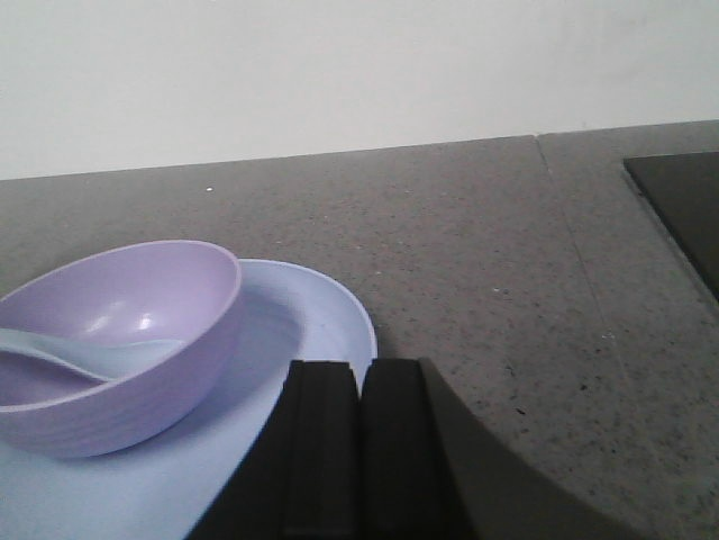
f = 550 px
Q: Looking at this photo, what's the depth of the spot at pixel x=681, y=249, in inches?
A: 14.0in
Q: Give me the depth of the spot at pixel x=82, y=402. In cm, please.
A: 20.3cm
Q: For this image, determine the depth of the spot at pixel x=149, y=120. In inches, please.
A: 25.5in
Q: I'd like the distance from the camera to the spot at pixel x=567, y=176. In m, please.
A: 0.478m
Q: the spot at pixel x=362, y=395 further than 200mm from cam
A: no
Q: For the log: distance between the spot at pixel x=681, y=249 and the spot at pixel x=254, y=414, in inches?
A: 11.0in
